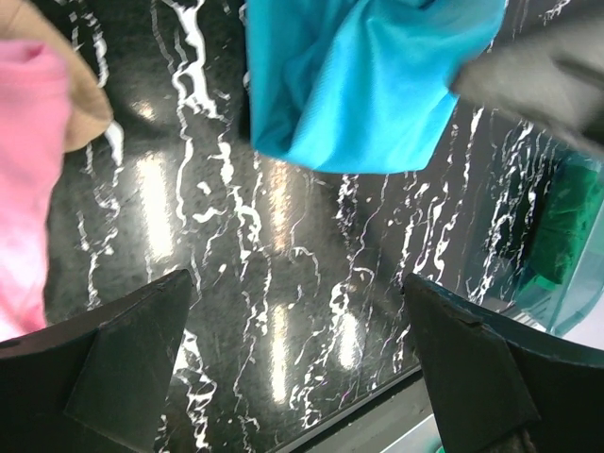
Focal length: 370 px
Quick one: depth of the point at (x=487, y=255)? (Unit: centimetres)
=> Approximately 56.0 centimetres
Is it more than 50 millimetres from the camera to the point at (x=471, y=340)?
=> Yes
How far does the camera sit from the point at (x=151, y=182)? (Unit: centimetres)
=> Approximately 23.4 centimetres
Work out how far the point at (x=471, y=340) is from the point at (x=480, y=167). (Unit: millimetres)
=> Approximately 417 millimetres
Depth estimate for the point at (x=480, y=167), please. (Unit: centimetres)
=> Approximately 45.5 centimetres
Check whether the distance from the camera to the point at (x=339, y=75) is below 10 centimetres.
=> No
